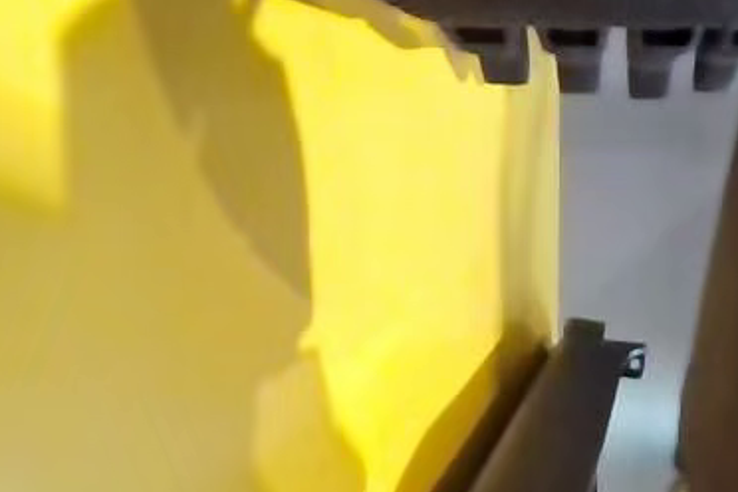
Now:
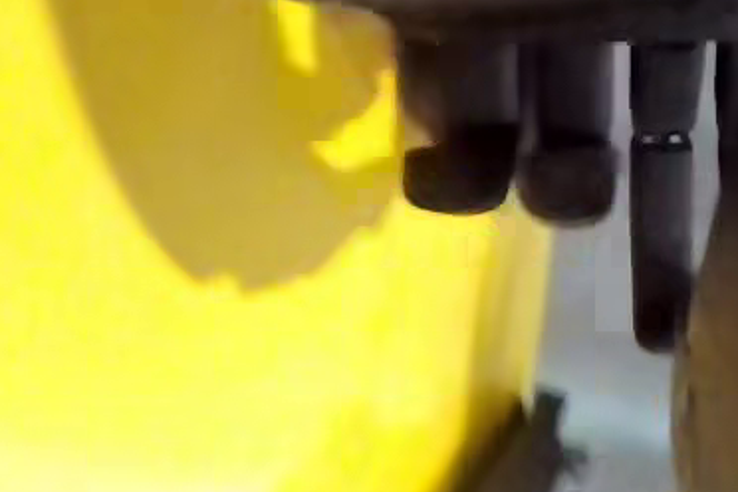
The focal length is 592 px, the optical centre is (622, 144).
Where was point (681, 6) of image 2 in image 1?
on the gripper
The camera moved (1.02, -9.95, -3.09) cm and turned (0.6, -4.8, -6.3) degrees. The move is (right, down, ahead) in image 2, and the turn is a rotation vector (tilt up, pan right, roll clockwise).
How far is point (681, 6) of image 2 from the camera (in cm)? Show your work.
Same point in image 1: it moves with the camera, so can't triangulate
Estimated depth ~ 6.0 cm
